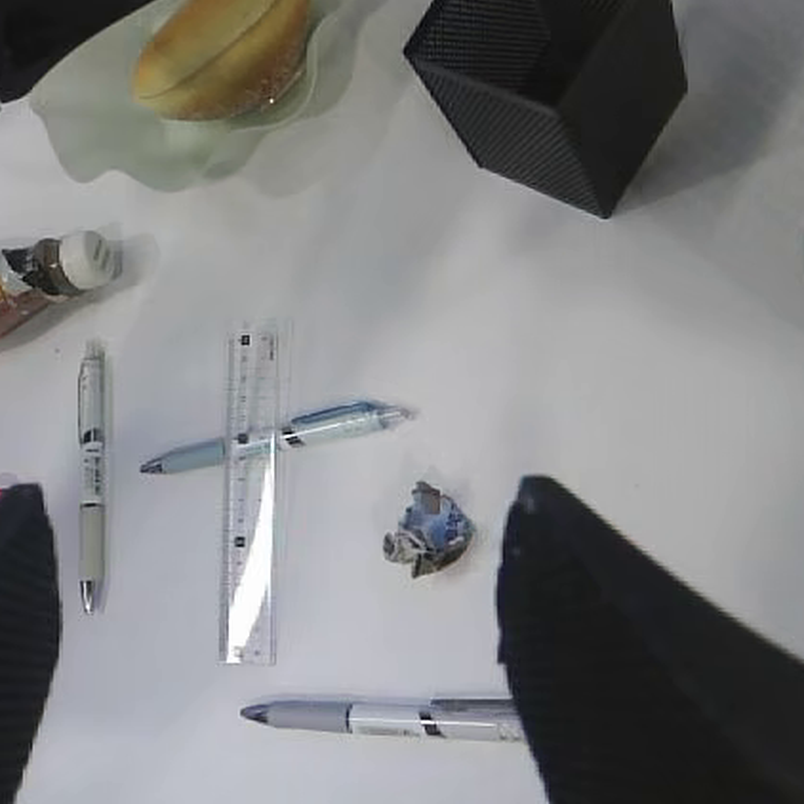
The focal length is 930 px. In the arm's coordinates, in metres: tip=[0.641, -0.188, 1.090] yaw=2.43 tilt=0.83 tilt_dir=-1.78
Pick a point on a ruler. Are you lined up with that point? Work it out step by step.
Ruler: pixel (254, 496)
Going straight down, the gripper lands at: (608, 550)
Gap right in the picture ≈ -0.165 m
Gap up in the picture ≈ 0.029 m
Picture right, in the arm's axes = (cos(yaw), sin(yaw)) = (cos(2.43), sin(2.43)) = (-0.757, 0.653)
Picture up, in the arm's axes = (-sin(yaw), cos(yaw)) = (-0.653, -0.757)
Move = gap right × picture right + gap up × picture up = -0.165 × (-0.757, 0.653) + 0.029 × (-0.653, -0.757) = (0.106, -0.130) m
New position = tip + move = (0.641, -0.188) + (0.106, -0.130) = (0.747, -0.318) m
Distance to move = √(0.106² + (-0.130)²) = 0.168 m
Lined up (within 0.02 m)? 0.168 ≥ 0.02, so no
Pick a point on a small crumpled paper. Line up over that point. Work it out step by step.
Small crumpled paper: pixel (433, 524)
Going straight down, the gripper lands at: (608, 550)
Gap right in the picture ≈ -0.070 m
Gap up in the picture ≈ 0.012 m
Picture right, in the arm's axes = (cos(yaw), sin(yaw)) = (cos(2.43), sin(2.43)) = (-0.757, 0.653)
Picture up, in the arm's axes = (-sin(yaw), cos(yaw)) = (-0.653, -0.757)
Move = gap right × picture right + gap up × picture up = -0.070 × (-0.757, 0.653) + 0.012 × (-0.653, -0.757) = (0.045, -0.055) m
New position = tip + move = (0.641, -0.188) + (0.045, -0.055) = (0.686, -0.243) m
Distance to move = √(0.045² + (-0.055)²) = 0.071 m
Lined up before the move (within 0.02 m)? 0.071 ≥ 0.02, so no
